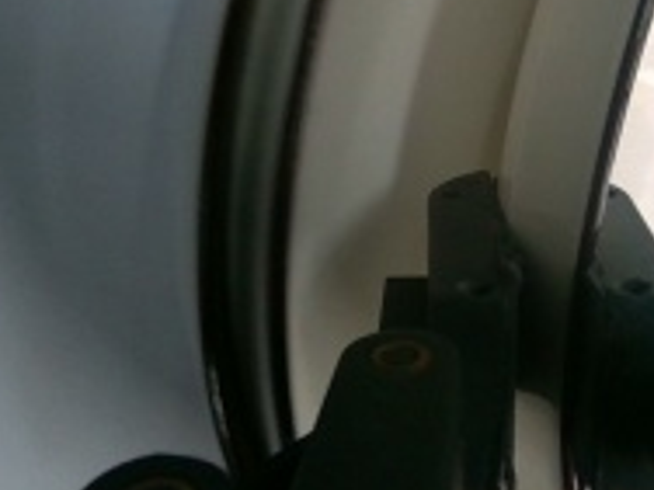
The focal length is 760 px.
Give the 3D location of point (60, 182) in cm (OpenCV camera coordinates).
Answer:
(-3.1, -0.8, 9.6)

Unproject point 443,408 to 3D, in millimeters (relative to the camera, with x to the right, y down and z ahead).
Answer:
(10, 14, 65)

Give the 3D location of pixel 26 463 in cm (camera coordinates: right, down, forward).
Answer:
(-3.7, 2.7, 10.4)

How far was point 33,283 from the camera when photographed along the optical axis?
98 millimetres

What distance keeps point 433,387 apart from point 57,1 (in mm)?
60

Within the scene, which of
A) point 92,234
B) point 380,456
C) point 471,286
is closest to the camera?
point 380,456

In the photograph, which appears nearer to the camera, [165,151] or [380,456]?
[380,456]

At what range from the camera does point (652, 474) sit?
0.080 meters

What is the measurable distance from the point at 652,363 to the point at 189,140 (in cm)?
5.6

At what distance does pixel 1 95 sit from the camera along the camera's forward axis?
88 millimetres

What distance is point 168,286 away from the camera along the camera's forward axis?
0.365 ft

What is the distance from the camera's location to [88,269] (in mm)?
103

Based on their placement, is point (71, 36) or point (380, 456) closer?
point (380, 456)

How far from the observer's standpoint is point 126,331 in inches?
4.37

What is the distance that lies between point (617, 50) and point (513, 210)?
23mm

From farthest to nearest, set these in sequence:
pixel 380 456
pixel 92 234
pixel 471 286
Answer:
pixel 92 234 → pixel 471 286 → pixel 380 456

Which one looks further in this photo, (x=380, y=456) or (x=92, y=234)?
(x=92, y=234)

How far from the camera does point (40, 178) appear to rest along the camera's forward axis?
0.094 metres

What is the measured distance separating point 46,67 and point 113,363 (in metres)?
0.041

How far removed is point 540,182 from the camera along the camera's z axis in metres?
0.088

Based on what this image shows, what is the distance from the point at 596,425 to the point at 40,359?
68 mm

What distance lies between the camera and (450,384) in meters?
0.067
